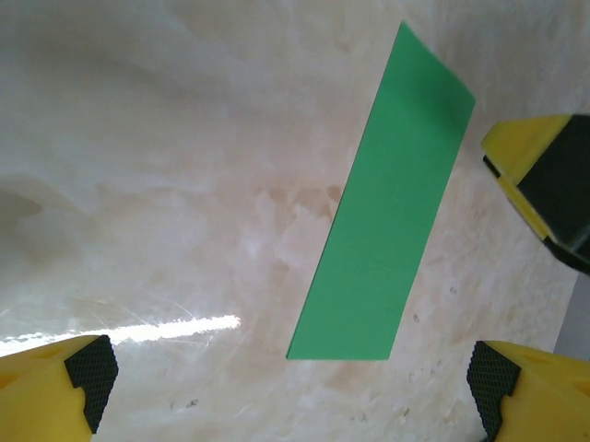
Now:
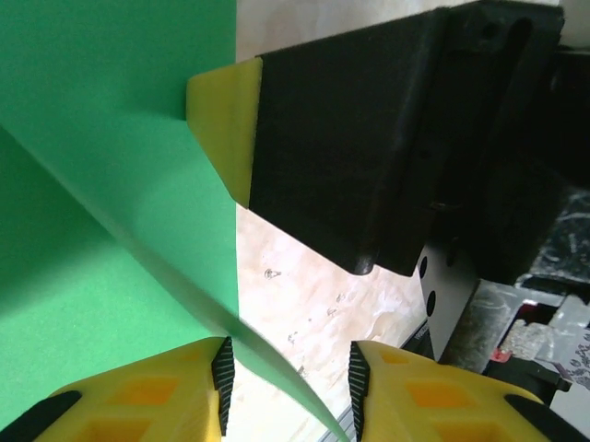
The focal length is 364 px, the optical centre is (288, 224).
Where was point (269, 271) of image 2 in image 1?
[415, 315]
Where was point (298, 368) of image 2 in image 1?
[405, 409]
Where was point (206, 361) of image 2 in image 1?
on the gripper
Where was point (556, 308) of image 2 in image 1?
out of view
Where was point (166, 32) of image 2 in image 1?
[419, 180]
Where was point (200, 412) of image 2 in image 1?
on the gripper
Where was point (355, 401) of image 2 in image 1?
on the gripper
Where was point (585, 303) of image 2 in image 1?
out of view
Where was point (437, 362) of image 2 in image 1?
on the gripper
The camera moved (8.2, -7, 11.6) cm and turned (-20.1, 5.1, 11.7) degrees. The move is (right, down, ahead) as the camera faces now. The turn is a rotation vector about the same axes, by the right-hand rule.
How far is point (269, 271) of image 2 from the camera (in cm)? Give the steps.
Match in image 1: (415, 315)
Lens distortion: small
Corrected for the turn = (415, 315) rotated by (20.1, -5.1, -11.7) degrees = (380, 162)
Parallax in x = 380 - 269 = 111 px
Pixels from centre = 380 - 288 = 92 px
Depth = (focal length * move right - pixels from centre * move ahead) / parallax = (364 * 8.2 - 92 * 11.6) / 111 = (2984.8 - 1067.2) / 111 = 1917.6 / 111 = 17.3 cm
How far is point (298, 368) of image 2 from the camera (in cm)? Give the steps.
Match in image 1: (405, 409)
Lens distortion: small
Corrected for the turn = (405, 409) rotated by (20.1, -5.1, -11.7) degrees = (380, 245)
Parallax in y = 245 - 368 = -123 px
Pixels from centre = 245 - 224 = 21 px
Depth = (focal length * move down - pixels from centre * move ahead) / parallax = (364 * (-7) - 21 * 11.6) / (-123) = (-2548 - 243.6) / (-123) = -2791.6 / (-123) = 22.7 cm
